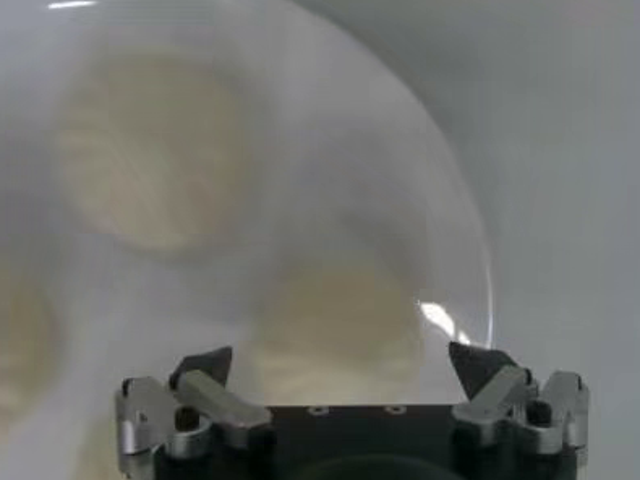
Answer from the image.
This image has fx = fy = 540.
Comparing the spot at pixel (x=297, y=342) and the spot at pixel (x=73, y=42), the more distant object is the spot at pixel (x=297, y=342).
The spot at pixel (x=136, y=205) is at a depth of 23 cm.
The spot at pixel (x=7, y=120) and the spot at pixel (x=307, y=106) are 12 cm apart.
The distance from the camera to the spot at pixel (x=307, y=64) is 24 cm.
The distance from the camera to the spot at pixel (x=422, y=286) is 27 cm.
As the crow flies, the spot at pixel (x=307, y=64) to the spot at pixel (x=136, y=205) is 10 cm.
